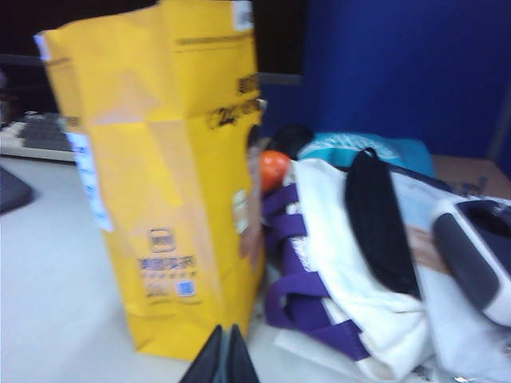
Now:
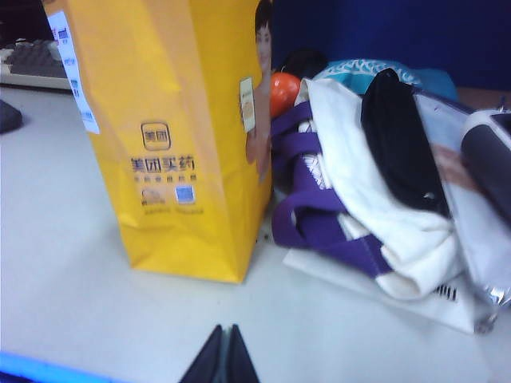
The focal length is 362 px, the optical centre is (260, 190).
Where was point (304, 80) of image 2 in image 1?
[291, 162]
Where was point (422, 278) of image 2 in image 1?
[397, 364]
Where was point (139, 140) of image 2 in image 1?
[146, 243]
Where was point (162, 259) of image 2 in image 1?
[163, 344]
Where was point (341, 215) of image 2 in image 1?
[325, 299]
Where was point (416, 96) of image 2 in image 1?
[392, 174]
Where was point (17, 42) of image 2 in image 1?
[28, 115]
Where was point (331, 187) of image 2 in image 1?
[316, 270]
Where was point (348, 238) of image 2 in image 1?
[331, 322]
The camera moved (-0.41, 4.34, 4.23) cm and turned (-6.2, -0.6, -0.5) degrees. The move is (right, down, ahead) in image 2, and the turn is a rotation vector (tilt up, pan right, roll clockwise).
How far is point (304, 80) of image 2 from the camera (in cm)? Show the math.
In image 1: (291, 162)
Lens distortion: small
Corrected for the turn = (291, 162) rotated by (6.2, 0.6, 0.5) degrees = (296, 122)
Shift in y = 122 - 80 = 42 px
Pixels from centre = 122 - 190 = -68 px
Depth = (focal length * move down - pixels from centre * move ahead) / shift = (362 * 4.34 - (-68) * 4.23) / 42 = (1571.08 - (-287.64)) / 42 = 1858.72 / 42 = 44.3 cm
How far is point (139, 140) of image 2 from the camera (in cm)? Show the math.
In image 1: (146, 243)
Lens distortion: small
Corrected for the turn = (146, 243) rotated by (6.2, 0.6, 0.5) degrees = (151, 202)
Shift in y = 202 - 140 = 62 px
Pixels from centre = 202 - 190 = 12 px
Depth = (focal length * move down - pixels from centre * move ahead) / shift = (362 * 4.34 - 12 * 4.23) / 62 = (1571.08 - 50.76) / 62 = 1520.32 / 62 = 24.5 cm
